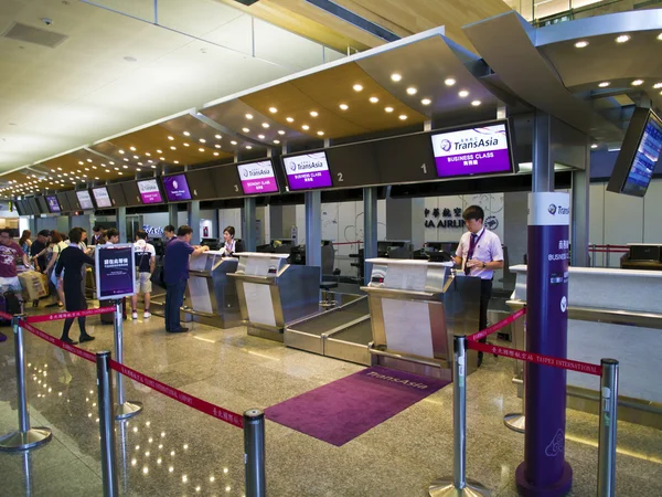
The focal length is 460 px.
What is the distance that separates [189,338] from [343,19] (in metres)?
4.83

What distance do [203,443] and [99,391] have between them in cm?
110

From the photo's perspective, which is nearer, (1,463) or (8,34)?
(1,463)

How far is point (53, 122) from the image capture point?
37.3 feet

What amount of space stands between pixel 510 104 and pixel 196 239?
8.58 m

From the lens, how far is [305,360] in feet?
18.7

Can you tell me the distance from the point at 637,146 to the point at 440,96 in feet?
6.99

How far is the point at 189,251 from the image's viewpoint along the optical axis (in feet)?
23.8

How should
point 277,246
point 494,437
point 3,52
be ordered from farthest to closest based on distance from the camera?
point 277,246, point 3,52, point 494,437

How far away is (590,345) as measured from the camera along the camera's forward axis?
12.6 feet

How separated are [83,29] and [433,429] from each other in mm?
6324

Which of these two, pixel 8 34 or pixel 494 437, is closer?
pixel 494 437

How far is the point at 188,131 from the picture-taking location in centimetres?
819

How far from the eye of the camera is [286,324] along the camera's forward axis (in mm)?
6594

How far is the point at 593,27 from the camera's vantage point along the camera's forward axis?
3.56 meters

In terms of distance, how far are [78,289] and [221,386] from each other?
10.1ft

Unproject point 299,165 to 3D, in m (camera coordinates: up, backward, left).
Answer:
(1.41, -7.82, 0.53)

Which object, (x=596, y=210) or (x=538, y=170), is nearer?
(x=538, y=170)

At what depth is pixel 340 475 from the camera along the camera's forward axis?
9.89 feet

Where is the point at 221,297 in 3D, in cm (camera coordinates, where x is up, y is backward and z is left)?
(-80, -759, 180)

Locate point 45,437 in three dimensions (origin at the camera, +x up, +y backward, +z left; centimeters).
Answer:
(-146, -356, 219)

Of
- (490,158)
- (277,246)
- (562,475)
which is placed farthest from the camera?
(277,246)

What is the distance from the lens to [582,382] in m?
3.93
